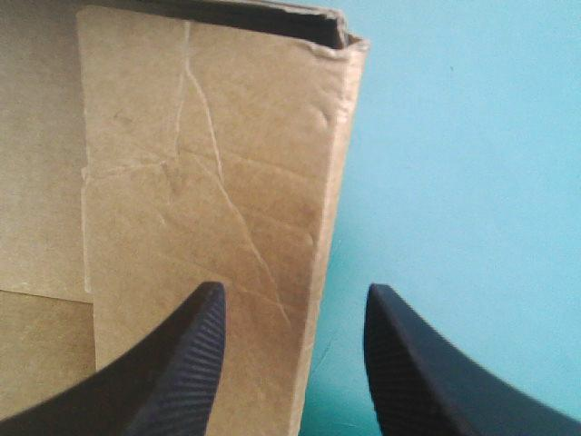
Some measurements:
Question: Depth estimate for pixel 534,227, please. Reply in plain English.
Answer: The z-distance from the camera to pixel 534,227 is 267 mm.

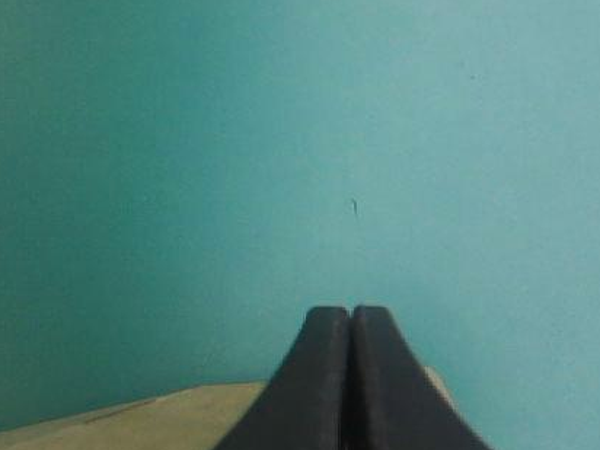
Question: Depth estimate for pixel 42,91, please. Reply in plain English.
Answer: The z-distance from the camera to pixel 42,91 is 372 mm.

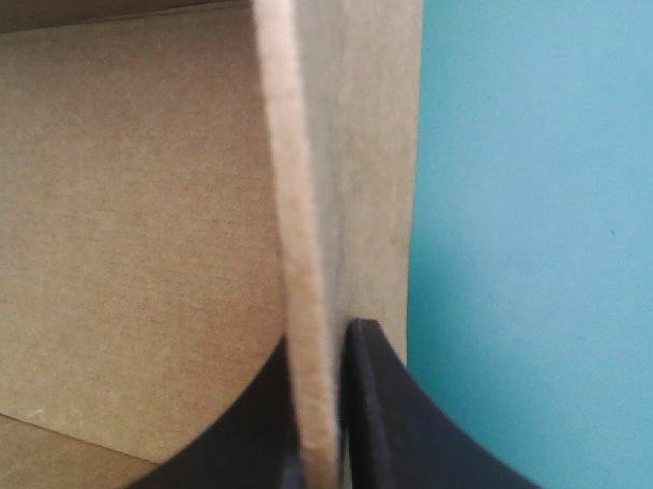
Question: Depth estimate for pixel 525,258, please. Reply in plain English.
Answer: The z-distance from the camera to pixel 525,258 is 319 mm.

